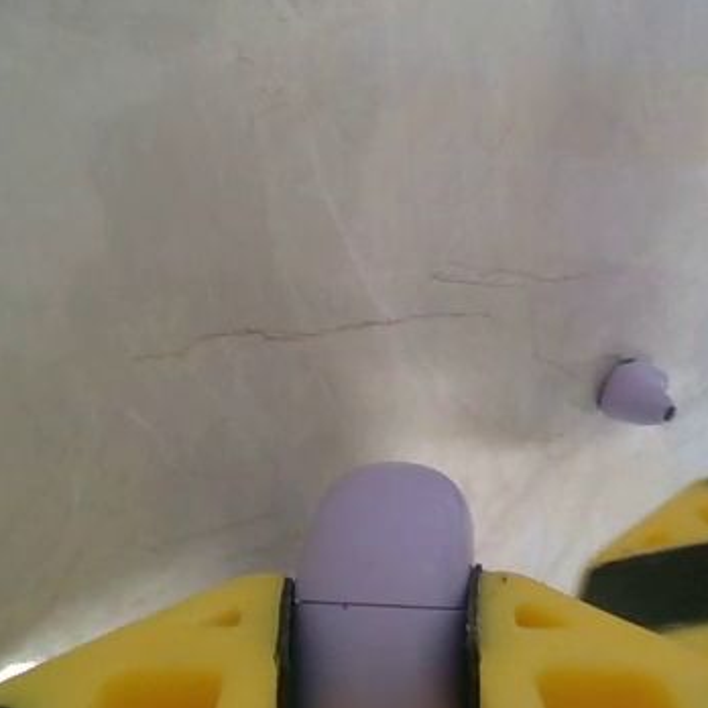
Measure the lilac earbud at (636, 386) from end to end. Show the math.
Physical size ~ 1.6 cm
Edge pixels: (636, 359), (636, 424)
Size in the image = 424 - 359 = 65 px
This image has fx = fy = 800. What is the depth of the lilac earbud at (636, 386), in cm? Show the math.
Distance = focal length * physical size / size in the image = 800 * 1.6 / 65 = 19.7 cm
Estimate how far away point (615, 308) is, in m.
0.188
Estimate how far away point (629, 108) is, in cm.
17.5
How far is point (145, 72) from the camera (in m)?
0.088
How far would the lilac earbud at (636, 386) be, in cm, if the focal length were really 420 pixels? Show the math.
Distance = focal length * physical size / size in the image = 420 * 1.6 / 65 = 10.3 cm
